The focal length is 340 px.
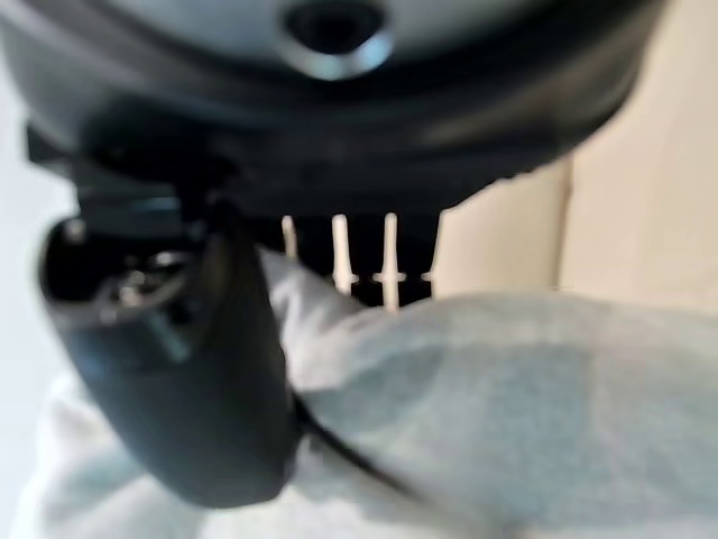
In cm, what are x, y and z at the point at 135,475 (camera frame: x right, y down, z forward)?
(-8.1, 7.1, 12.3)

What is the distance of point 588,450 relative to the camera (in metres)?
0.09

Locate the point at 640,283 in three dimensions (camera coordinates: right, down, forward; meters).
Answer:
(0.273, 0.003, 0.328)

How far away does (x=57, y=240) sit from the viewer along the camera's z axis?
0.06m

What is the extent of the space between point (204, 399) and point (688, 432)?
116 mm

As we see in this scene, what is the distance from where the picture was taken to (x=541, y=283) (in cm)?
43.5

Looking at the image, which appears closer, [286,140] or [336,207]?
[286,140]

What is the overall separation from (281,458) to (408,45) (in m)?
0.10

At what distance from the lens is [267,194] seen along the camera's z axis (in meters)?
0.07

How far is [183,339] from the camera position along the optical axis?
0.200 ft

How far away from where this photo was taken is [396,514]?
95mm

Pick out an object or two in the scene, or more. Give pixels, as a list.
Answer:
- cushion (505, 417)

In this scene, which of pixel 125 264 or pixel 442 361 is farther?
pixel 442 361

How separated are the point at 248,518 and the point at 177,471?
37mm

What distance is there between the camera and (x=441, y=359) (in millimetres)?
99

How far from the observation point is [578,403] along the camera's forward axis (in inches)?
3.62
